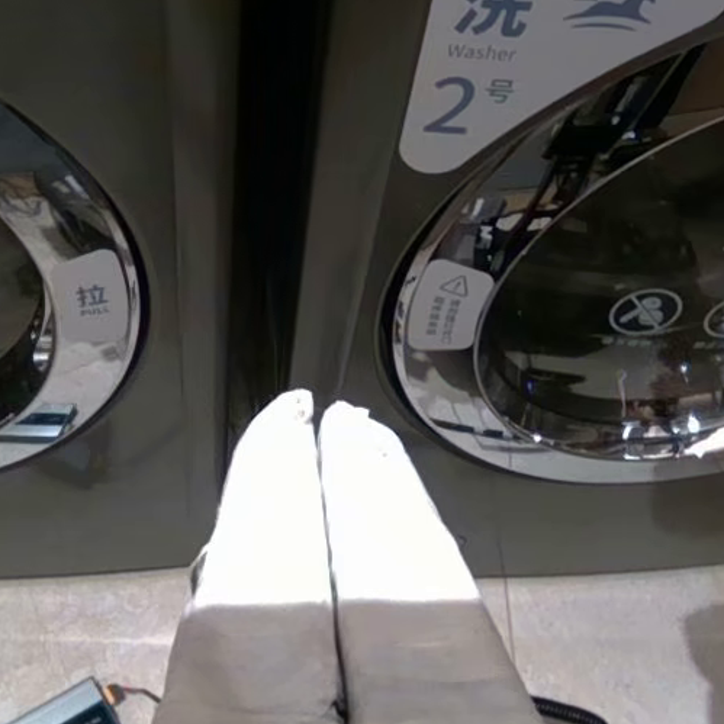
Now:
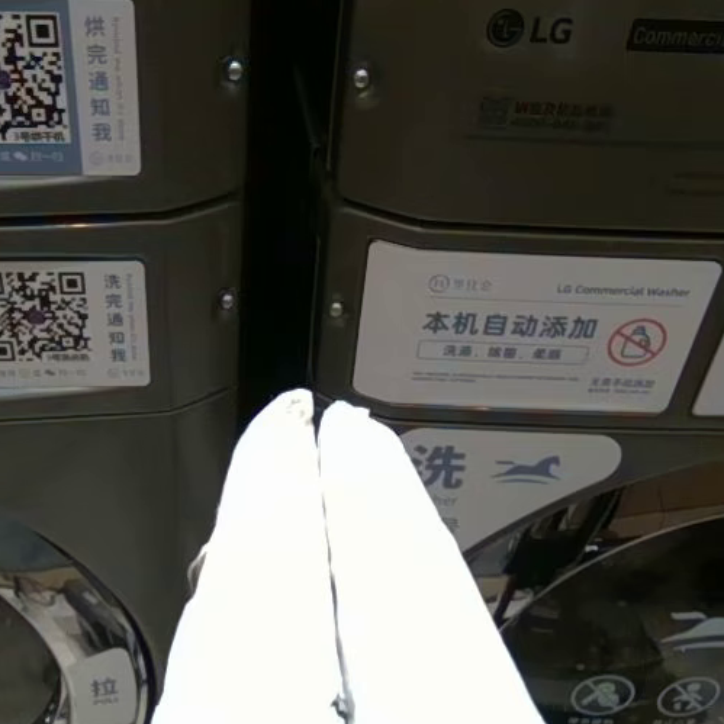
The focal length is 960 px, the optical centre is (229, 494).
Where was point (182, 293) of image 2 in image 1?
out of view
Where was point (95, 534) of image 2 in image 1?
[70, 102]
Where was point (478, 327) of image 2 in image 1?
out of view
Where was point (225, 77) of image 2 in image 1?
out of view
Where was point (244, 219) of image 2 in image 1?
out of view
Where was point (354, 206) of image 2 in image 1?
out of view
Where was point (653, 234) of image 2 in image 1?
out of view
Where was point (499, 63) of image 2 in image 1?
out of view
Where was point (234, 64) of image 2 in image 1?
out of view
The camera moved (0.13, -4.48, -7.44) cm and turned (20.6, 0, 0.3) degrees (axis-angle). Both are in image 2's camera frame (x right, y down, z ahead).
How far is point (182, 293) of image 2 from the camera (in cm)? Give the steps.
Same point in image 1: out of view, so can't triangulate
Depth by eye ≈ 54.3 cm
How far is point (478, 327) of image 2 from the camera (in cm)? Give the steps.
Same point in image 1: out of view, so can't triangulate
Depth by eye ≈ 54.4 cm
